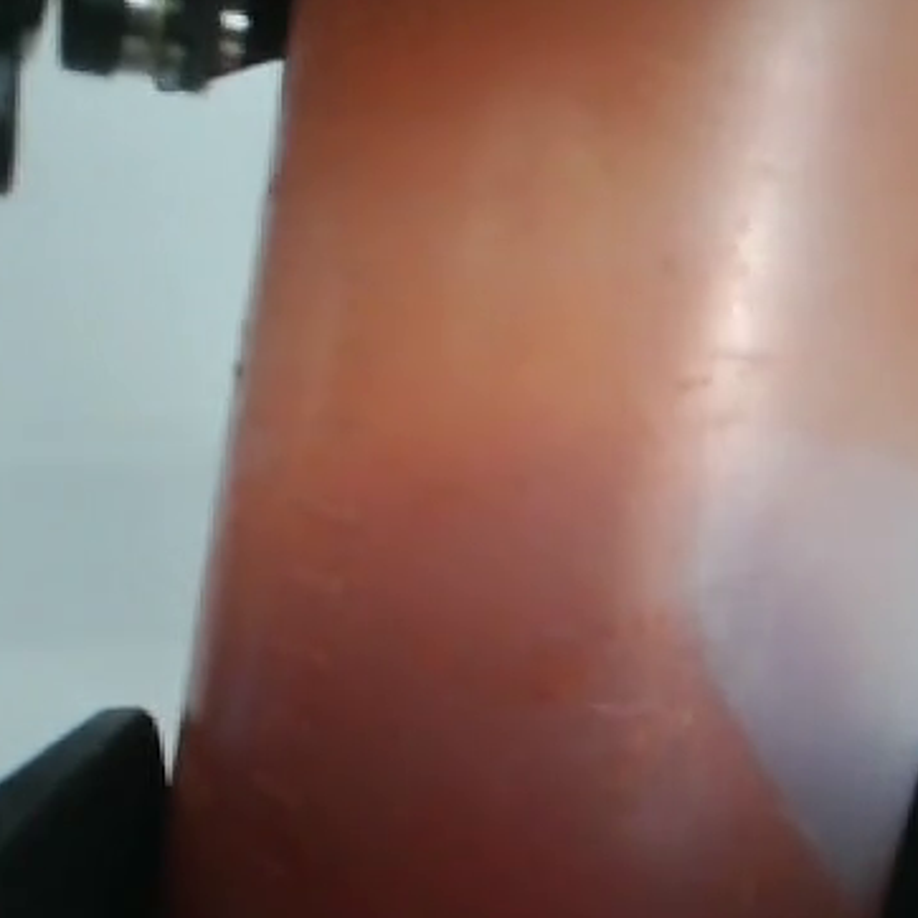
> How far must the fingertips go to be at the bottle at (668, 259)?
64 millimeters
